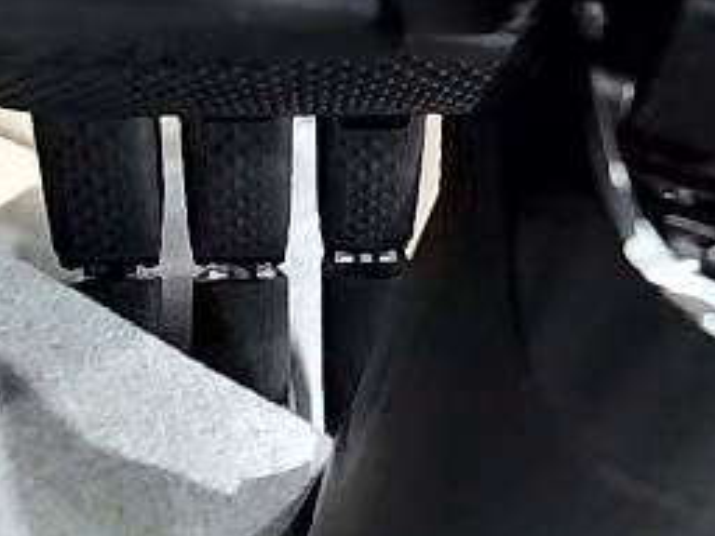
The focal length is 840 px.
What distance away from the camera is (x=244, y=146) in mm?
120

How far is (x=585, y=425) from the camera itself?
2.55 inches

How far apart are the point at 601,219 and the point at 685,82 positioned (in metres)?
0.01

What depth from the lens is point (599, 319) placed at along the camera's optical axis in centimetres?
6.2

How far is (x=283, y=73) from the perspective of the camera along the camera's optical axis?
0.08m

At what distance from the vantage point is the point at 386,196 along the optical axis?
0.12m

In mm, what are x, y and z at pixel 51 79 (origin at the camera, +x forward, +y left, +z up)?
(87, 32, 20)

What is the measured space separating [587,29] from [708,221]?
1.7 cm

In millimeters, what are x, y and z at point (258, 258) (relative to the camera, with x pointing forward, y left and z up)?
(135, 16, 2)

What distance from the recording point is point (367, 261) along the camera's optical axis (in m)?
0.12

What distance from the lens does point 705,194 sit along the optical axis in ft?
0.22

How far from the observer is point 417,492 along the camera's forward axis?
81 mm

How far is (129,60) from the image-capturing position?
7.3 cm

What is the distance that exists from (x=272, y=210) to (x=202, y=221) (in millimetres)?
11

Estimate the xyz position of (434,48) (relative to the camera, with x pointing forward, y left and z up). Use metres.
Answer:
(0.081, -0.008, 0.021)
